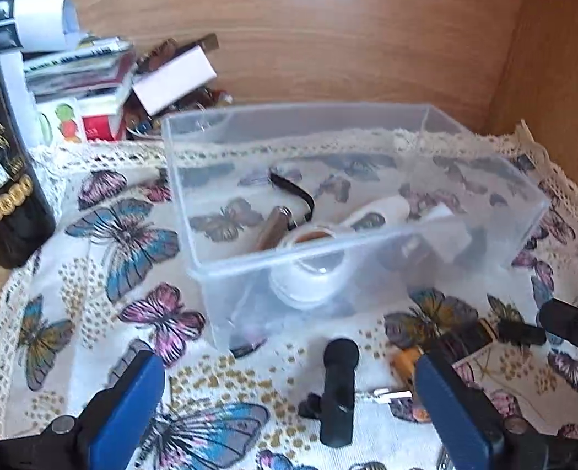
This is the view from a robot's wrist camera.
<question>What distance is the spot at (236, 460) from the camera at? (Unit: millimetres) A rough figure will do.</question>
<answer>About 133 mm</answer>
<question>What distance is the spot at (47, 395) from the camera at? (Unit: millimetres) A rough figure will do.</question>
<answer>About 135 mm</answer>
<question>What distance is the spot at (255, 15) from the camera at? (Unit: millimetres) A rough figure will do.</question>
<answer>About 310 mm</answer>
